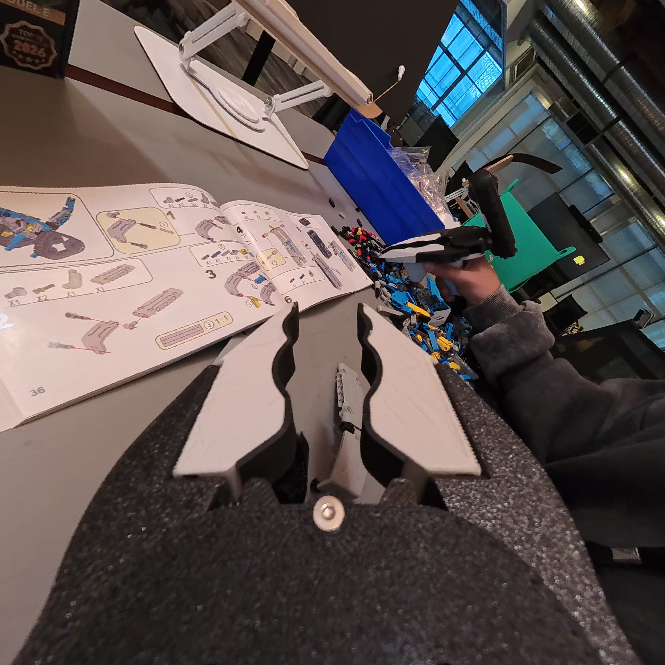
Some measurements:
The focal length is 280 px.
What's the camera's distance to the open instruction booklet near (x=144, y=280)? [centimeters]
17.0 cm
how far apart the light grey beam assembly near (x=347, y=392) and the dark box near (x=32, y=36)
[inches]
13.2 in
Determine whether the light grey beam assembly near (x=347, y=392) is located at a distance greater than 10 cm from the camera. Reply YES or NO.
YES
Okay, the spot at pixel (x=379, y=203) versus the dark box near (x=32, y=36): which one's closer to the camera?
the dark box near (x=32, y=36)
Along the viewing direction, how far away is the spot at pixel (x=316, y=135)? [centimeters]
63.0 cm
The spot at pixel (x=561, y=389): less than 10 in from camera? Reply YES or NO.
NO
